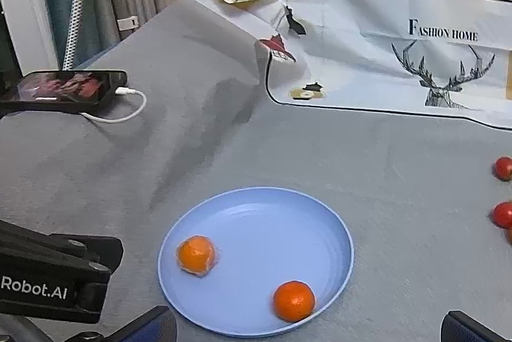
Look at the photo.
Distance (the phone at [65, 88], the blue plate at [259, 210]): 269 mm
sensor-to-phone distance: 385 mm
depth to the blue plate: 463 mm
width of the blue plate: 195 mm
